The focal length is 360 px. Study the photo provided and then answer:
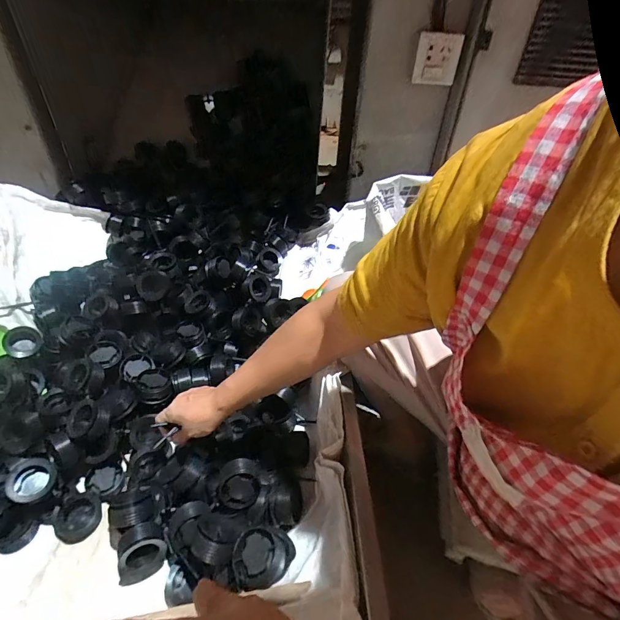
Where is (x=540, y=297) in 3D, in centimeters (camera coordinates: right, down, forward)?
(13.3, -0.7, 20.8)

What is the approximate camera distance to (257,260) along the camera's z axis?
88.3cm

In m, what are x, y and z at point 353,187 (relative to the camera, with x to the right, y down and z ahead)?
(0.116, -0.326, 0.953)

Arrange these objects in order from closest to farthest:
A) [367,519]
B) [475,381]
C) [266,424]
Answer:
[475,381], [367,519], [266,424]

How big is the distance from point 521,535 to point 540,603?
0.051 m

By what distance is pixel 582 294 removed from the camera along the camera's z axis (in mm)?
188

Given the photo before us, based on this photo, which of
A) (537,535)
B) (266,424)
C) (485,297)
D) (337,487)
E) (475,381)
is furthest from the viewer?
(266,424)

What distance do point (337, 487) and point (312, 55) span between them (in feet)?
3.716

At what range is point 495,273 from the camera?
24.1 centimetres

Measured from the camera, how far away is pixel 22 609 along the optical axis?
483mm

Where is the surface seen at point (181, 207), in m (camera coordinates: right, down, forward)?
(-0.312, -0.247, 0.869)

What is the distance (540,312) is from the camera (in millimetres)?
209

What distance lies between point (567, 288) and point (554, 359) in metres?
0.057

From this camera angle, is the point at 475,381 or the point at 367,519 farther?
the point at 367,519

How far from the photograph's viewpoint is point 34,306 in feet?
2.474

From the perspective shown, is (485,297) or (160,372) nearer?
(485,297)

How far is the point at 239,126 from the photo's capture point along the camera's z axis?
1.050 meters

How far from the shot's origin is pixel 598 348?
0.200m

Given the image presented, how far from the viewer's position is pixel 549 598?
1.007 ft

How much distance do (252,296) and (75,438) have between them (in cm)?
38.3

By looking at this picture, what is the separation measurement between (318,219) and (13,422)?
0.746 metres

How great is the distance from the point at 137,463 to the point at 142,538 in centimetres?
13.7

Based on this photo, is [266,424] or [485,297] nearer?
[485,297]
